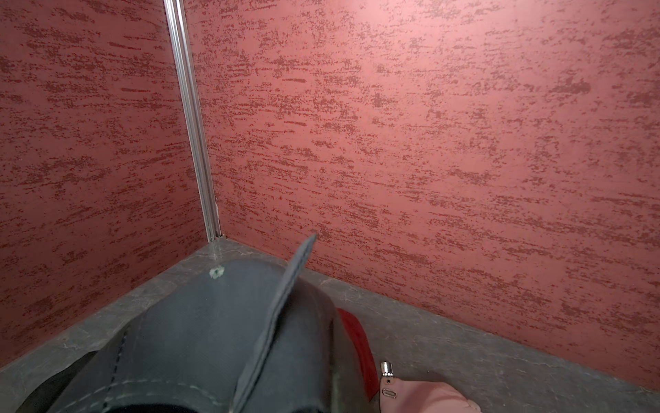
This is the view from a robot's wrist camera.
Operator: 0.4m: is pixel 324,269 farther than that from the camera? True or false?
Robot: true
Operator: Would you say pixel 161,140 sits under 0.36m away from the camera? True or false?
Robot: false
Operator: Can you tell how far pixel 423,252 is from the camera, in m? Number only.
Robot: 0.518
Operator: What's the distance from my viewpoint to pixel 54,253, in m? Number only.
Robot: 0.501
